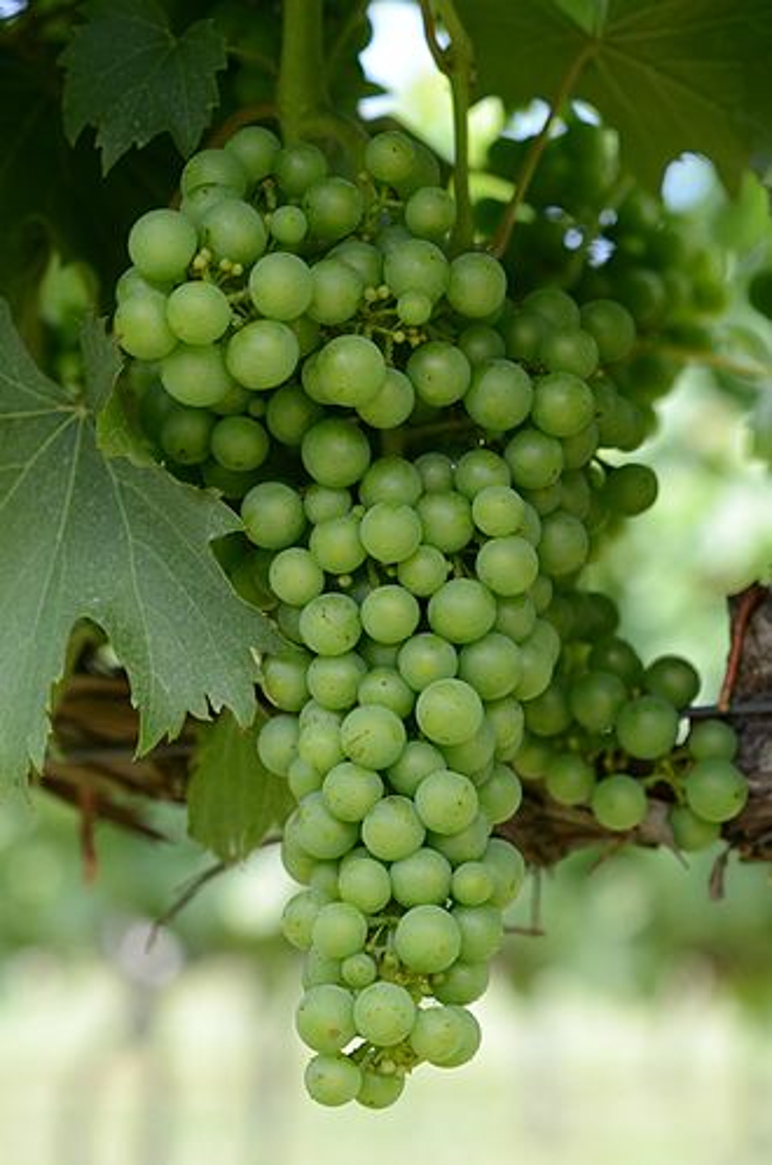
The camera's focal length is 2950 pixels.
Prompt: open gripper how much for the grape cluster seen at column 403, row 562? (in cm)
Response: 8.1 cm.

Prompt: What's the actual width across the green grape seen at column 349, row 370? (in cm)
Response: 1.3 cm.

Prompt: Tell me the distance from the viewpoint to the grape cluster seen at column 403, row 562. (in cm)
Response: 55.9 cm.

Prompt: Actual length of the grape cluster seen at column 403, row 562, please. (in cm)
Response: 17.5 cm.

Prompt: Nearer to camera: the grape stem seen at column 539, row 150, or the green grape seen at column 349, row 370?
Response: The green grape.

